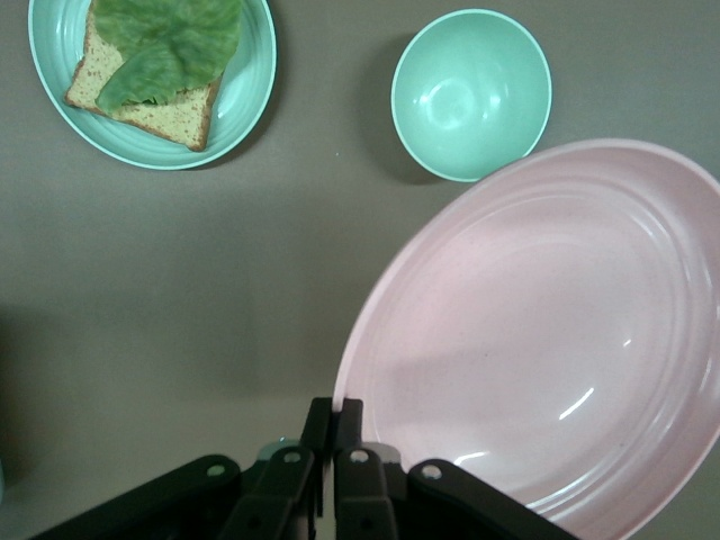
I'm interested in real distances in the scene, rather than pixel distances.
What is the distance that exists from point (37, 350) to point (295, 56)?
38.6cm

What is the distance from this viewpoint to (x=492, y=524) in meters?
0.092

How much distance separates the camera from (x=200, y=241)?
42.3 cm

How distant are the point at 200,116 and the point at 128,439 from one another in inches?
13.62

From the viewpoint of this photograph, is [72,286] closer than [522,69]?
No

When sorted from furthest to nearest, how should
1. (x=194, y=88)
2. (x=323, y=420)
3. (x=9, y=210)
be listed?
1. (x=9, y=210)
2. (x=194, y=88)
3. (x=323, y=420)

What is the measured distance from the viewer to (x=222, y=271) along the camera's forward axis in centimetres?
43.0

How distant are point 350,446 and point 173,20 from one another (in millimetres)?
375

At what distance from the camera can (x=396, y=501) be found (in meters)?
0.107

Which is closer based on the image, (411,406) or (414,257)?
(414,257)

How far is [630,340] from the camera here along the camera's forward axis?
19.5cm

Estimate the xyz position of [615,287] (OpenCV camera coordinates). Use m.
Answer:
(0.107, 0.005, 0.184)

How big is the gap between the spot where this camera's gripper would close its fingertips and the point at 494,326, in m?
0.078

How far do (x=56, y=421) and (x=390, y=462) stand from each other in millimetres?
480

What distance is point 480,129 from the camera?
403 mm

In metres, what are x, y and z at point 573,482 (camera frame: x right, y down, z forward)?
(0.104, 0.103, 0.214)

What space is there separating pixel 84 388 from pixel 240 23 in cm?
38.8

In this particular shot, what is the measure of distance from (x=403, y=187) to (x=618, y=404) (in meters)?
0.277

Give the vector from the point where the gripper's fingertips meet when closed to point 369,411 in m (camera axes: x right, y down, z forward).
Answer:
(0.013, -0.008, 0.008)

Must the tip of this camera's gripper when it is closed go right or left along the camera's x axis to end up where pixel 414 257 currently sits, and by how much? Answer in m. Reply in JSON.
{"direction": "right", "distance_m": 0.028}

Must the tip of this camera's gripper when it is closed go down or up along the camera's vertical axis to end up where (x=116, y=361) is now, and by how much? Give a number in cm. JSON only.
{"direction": "down", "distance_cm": 2.7}

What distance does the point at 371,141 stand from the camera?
413 millimetres

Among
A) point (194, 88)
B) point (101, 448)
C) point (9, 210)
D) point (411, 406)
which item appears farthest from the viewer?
point (101, 448)

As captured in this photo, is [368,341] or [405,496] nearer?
[405,496]

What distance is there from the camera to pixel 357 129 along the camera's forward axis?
16.14 inches

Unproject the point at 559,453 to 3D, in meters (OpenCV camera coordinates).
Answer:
(0.095, 0.087, 0.210)

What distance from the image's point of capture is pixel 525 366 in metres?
0.191
